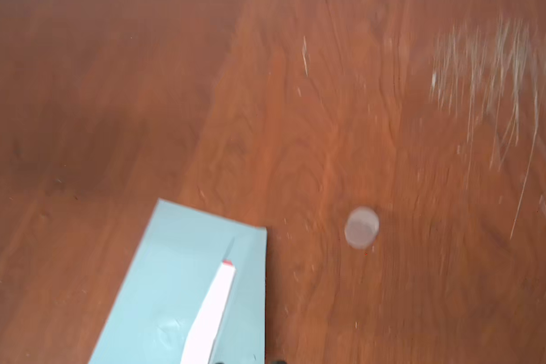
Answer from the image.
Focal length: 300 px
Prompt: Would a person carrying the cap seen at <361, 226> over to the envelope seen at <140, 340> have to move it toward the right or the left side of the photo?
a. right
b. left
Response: b

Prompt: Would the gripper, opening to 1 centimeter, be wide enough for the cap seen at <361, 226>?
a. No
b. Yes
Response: a

